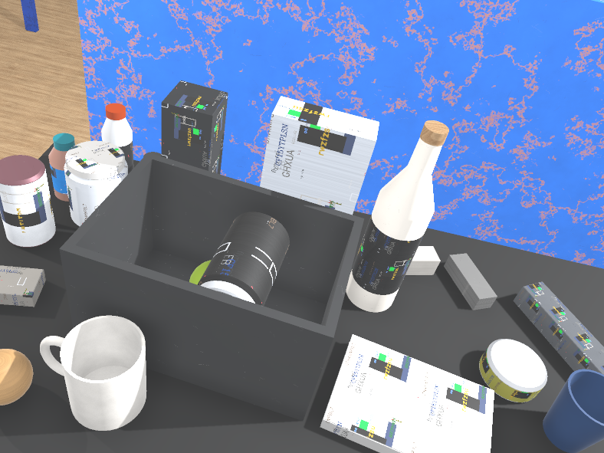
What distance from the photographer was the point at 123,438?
583 mm

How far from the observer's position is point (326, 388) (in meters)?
0.68

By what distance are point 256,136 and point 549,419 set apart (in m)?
0.72

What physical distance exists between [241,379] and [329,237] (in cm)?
21.2

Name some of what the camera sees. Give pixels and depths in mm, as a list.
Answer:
- box [317,153]: 780 mm
- jar [248,258]: 602 mm
- block [470,281]: 837 mm
- cup [572,418]: 634 mm

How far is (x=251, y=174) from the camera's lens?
1.13 m

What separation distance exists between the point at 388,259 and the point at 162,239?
0.33 m

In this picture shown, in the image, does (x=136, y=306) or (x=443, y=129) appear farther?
(x=443, y=129)

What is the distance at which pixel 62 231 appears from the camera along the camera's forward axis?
31.27 inches

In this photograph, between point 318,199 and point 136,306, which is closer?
point 136,306

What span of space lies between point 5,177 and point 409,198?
20.60 inches

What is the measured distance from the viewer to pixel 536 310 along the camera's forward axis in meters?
0.82

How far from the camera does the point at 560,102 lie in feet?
3.08

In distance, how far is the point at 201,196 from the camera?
708 mm

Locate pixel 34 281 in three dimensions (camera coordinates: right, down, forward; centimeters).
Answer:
(-35.2, 7.3, 68.9)

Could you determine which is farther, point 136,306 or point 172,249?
point 172,249

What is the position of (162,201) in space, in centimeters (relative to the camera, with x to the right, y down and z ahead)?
(-19.5, -3.4, 73.2)

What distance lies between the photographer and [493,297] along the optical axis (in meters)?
0.82
